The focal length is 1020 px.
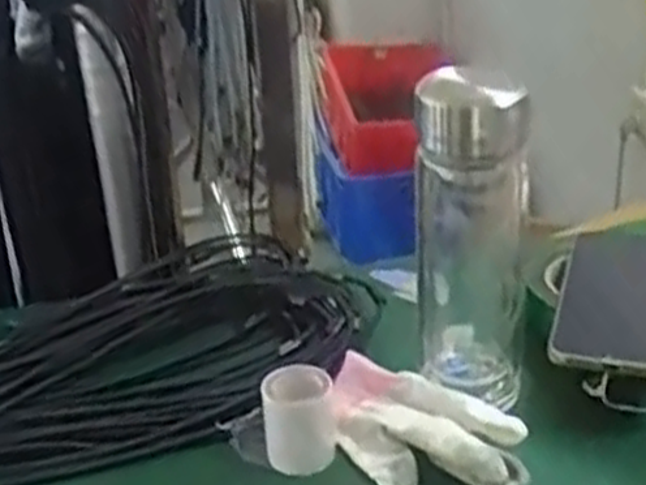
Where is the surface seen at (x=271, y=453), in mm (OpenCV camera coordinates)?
(-31, 125, 609)

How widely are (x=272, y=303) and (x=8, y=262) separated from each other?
63.2 centimetres

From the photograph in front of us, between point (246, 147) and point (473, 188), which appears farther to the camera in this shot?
point (246, 147)

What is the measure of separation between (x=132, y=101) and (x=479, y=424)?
1.182ft

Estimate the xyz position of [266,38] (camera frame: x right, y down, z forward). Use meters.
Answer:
(-0.070, -0.254, 1.285)

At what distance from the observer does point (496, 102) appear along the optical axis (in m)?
0.579

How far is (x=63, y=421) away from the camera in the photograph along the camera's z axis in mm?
646

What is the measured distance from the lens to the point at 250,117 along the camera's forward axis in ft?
4.431

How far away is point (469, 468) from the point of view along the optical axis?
22.19 inches

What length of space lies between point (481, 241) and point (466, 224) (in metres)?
0.019

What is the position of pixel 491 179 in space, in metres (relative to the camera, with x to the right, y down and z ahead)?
(0.097, -0.036, 0.585)

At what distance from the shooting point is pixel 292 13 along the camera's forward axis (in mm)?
1251

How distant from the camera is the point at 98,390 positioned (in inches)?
26.61

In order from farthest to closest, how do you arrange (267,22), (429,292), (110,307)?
(267,22) → (110,307) → (429,292)

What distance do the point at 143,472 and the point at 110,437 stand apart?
0.034 meters

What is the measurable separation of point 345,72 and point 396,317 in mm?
1946

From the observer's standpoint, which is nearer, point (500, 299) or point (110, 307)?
point (500, 299)

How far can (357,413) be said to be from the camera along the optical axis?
61.1cm

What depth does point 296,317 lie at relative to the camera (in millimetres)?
715

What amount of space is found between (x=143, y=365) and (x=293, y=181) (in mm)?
812

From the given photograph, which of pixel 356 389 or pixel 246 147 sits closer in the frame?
pixel 356 389

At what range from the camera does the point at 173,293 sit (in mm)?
740

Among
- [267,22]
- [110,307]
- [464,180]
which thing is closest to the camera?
[464,180]
